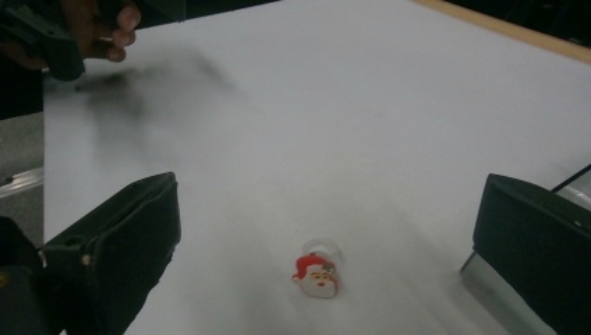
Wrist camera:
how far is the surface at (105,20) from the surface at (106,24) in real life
approx. 0.005 metres
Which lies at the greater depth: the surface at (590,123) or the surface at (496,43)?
the surface at (496,43)
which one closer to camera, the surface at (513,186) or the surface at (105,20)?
the surface at (513,186)
